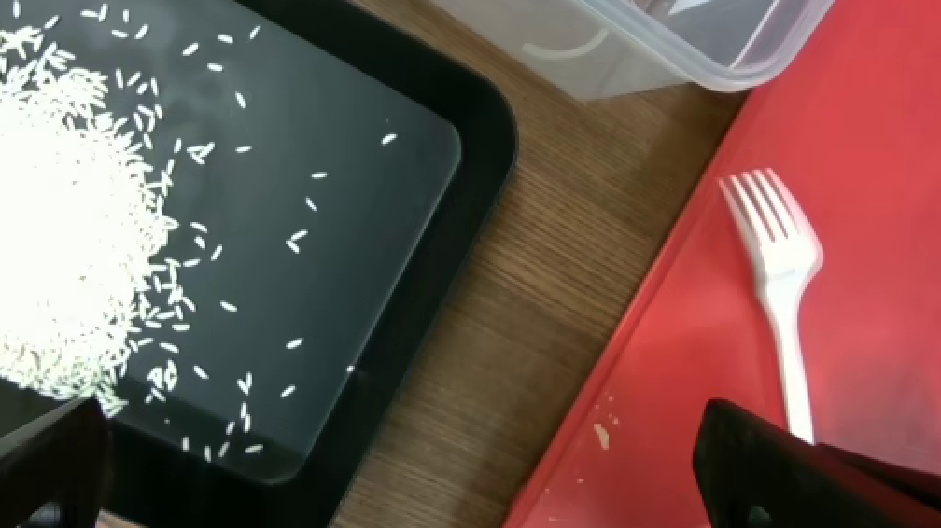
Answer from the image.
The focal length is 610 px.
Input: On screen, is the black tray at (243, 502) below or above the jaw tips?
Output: Below
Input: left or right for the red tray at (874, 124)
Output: Right
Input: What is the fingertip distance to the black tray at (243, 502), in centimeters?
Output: Roughly 16.7 cm
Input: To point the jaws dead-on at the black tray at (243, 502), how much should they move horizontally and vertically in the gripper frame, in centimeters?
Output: Left 6.2 cm / down 12.7 cm
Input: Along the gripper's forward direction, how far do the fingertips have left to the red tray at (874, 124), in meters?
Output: Roughly 0.198 m
